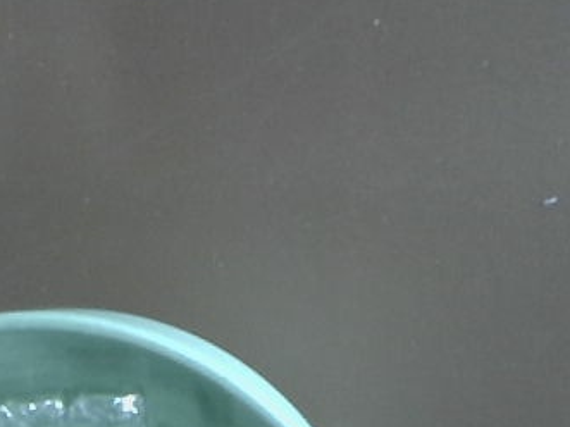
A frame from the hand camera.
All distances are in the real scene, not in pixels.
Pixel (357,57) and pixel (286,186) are 37 mm apart.
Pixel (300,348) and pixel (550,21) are 102 mm apart.
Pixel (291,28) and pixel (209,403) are 94 mm apart.
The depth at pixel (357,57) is 196 mm.
